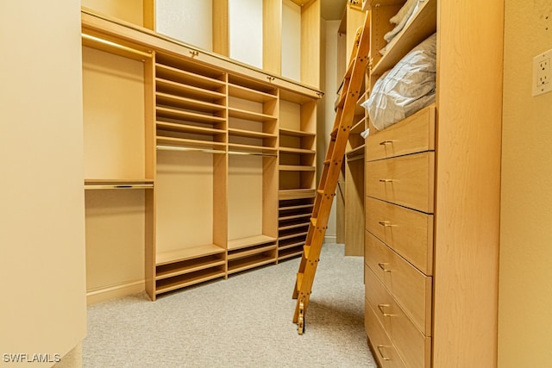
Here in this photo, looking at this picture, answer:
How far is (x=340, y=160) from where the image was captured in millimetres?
1775

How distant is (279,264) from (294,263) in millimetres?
196

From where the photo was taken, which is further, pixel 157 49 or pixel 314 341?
pixel 157 49

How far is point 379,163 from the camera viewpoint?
1334mm

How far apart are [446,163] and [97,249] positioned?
2429 millimetres

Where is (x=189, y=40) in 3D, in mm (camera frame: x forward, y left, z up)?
(2525, 853, 1409)

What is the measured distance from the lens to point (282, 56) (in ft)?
11.2

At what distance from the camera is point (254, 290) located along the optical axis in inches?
92.1

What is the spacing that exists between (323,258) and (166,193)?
203 cm

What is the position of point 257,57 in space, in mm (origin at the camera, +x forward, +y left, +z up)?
(3115, 225, 1539)

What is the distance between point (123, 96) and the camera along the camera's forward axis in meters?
2.17

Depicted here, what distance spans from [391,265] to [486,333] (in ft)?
1.23

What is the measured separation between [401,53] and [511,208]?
0.87m

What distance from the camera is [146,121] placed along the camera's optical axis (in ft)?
7.34

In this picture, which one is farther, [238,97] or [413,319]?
[238,97]

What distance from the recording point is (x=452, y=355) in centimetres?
86

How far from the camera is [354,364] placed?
55.0 inches

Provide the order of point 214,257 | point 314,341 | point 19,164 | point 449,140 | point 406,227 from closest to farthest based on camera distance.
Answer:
point 19,164, point 449,140, point 406,227, point 314,341, point 214,257

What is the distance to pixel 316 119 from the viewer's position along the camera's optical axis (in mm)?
3451

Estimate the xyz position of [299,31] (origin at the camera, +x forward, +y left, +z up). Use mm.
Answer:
(3541, -327, 2106)

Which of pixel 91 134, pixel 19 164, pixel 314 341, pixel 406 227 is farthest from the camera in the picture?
pixel 91 134

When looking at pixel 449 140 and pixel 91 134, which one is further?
pixel 91 134

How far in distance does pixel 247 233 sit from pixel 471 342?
249cm
